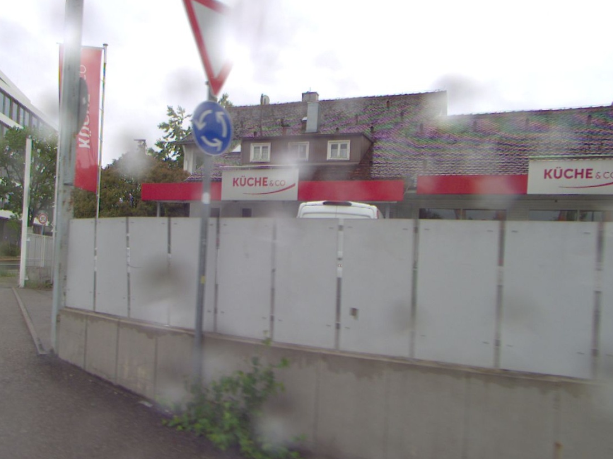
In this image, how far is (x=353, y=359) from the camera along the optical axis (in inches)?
149

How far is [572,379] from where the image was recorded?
11.3 ft

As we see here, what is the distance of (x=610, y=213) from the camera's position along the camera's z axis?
75.6 ft

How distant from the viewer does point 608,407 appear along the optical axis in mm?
3334

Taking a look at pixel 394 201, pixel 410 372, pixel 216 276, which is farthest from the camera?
pixel 394 201

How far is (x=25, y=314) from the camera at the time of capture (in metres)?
8.59

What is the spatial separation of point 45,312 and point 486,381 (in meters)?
7.84

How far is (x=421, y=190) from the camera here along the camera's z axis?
19.3 m

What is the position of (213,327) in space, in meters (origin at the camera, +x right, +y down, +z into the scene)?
(-0.75, 0.76, 4.35)

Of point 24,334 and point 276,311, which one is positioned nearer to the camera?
point 276,311

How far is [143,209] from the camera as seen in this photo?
2238cm

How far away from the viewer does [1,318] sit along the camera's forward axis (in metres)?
7.88

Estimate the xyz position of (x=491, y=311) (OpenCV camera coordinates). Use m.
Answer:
(1.15, 0.50, 3.63)

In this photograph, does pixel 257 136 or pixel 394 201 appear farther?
pixel 394 201

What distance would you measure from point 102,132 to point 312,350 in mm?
17418

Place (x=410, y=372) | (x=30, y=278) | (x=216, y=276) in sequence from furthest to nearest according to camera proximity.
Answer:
(x=30, y=278)
(x=216, y=276)
(x=410, y=372)

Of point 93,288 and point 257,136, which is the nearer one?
point 257,136

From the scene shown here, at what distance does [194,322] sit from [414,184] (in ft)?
53.1

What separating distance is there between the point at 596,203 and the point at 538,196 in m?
2.06

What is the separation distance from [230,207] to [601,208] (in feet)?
43.2

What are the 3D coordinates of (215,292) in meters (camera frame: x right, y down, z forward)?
(-0.74, 0.49, 4.38)

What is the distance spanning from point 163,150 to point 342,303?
121 feet

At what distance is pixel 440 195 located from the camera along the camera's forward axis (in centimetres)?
2010
